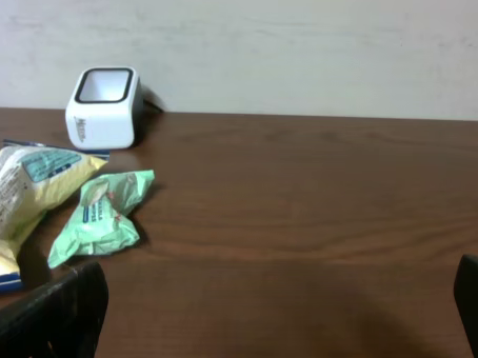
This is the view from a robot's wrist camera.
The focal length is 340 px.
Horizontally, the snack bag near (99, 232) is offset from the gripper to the left.
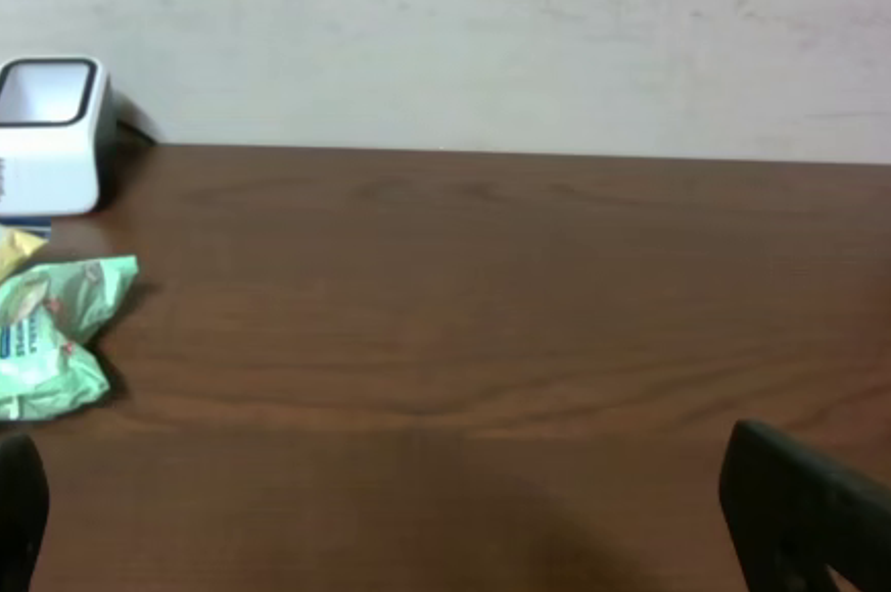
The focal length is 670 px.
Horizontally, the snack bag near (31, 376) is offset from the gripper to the left.
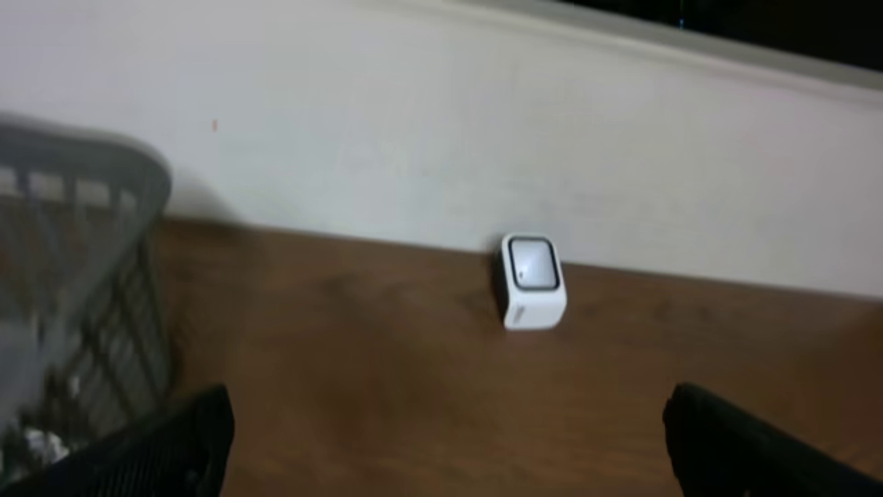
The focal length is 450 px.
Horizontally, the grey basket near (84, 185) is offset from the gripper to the left.
